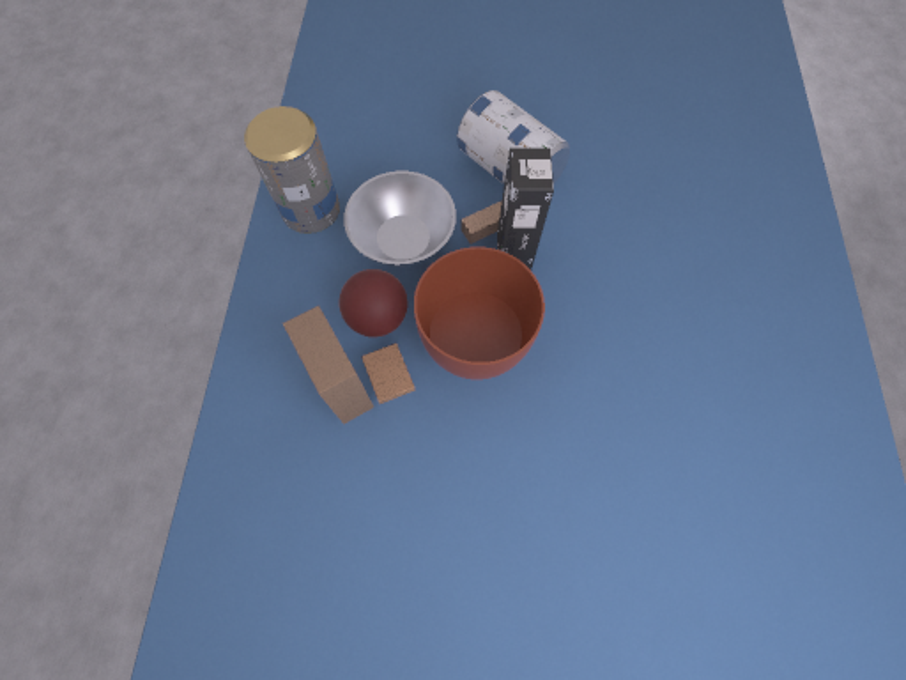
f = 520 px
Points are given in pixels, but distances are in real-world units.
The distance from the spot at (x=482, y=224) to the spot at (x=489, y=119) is 0.11 m.
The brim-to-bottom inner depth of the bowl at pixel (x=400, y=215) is 0.04 m.
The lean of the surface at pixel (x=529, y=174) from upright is 90 degrees.
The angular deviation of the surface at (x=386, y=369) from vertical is 90 degrees.
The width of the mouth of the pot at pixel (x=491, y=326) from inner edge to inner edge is 0.11 m.
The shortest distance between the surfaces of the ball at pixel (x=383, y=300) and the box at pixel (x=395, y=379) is 0.01 m.
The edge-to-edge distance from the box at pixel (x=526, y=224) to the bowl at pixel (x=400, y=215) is 0.05 m.
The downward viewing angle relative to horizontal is 68 degrees.
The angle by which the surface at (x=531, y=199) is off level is 89 degrees.
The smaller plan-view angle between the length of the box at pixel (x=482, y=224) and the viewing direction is 60 degrees.
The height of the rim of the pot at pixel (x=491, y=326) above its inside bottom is 0.07 m.
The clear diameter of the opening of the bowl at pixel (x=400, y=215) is 0.11 m.
